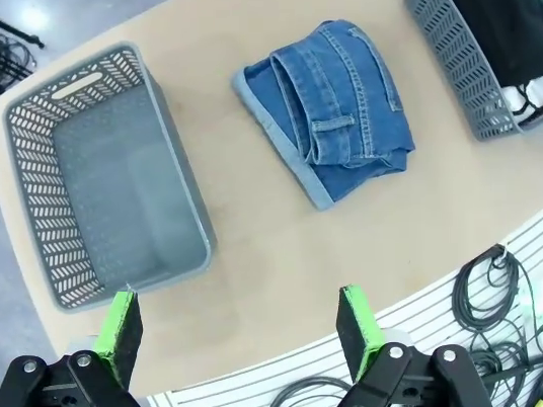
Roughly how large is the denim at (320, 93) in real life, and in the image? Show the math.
Actual span ≈ 21.1 cm
Edge pixels: (292, 44), (368, 178)
Span in the image = √((368 - 292)² + (178 - 44)²) = 154 px
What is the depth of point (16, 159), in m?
0.447
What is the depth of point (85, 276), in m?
0.510
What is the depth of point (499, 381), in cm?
55.6
